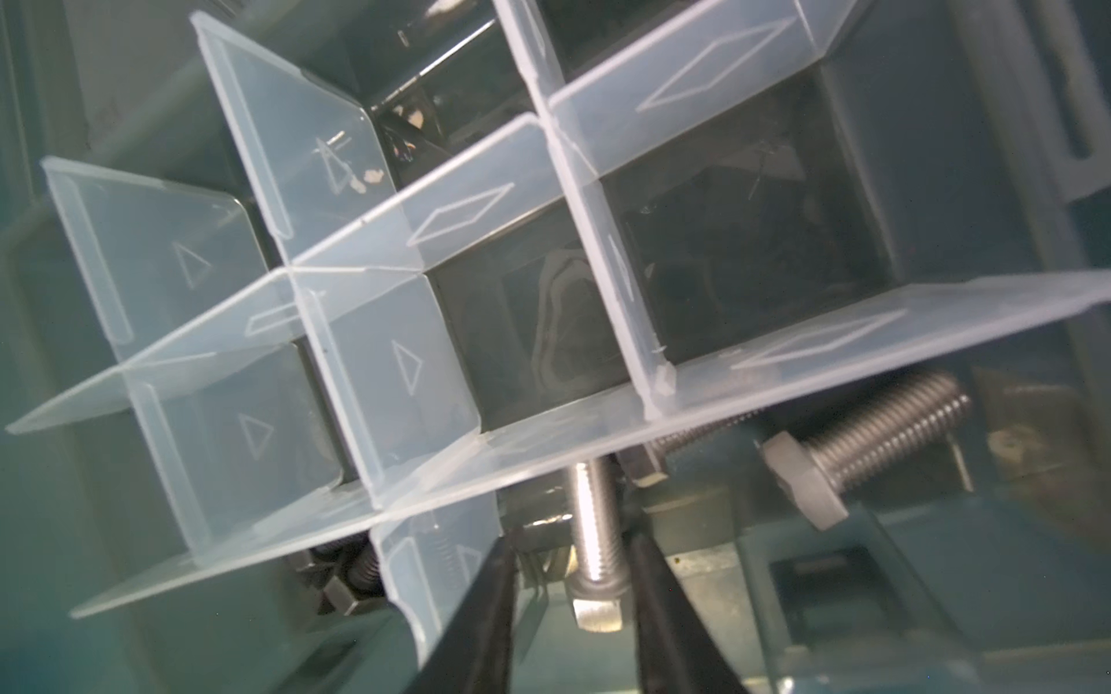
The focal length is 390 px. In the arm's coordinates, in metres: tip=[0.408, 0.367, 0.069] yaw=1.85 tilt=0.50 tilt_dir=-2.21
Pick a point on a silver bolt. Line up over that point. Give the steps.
Silver bolt: pixel (595, 553)
Spot straight below the gripper: (598, 499)
Offset right in the picture ≈ 0.000 m
Offset up in the picture ≈ -0.014 m
Picture right, in the arm's axes = (cos(yaw), sin(yaw)) = (cos(1.85), sin(1.85)) = (-0.276, 0.961)
Picture up, in the arm's axes = (-sin(yaw), cos(yaw)) = (-0.961, -0.276)
Move = offset right × picture right + offset up × picture up = 0.000 × (-0.276, 0.961) + (-0.014) × (-0.961, -0.276) = (0.013, 0.004) m
New position = tip + move = (0.408, 0.367) + (0.013, 0.004) = (0.421, 0.371) m
Length of the move = √(0.013² + 0.004²) = 0.014 m
Lined up to begin with (within 0.02 m)? 0.014 < 0.02, so yes
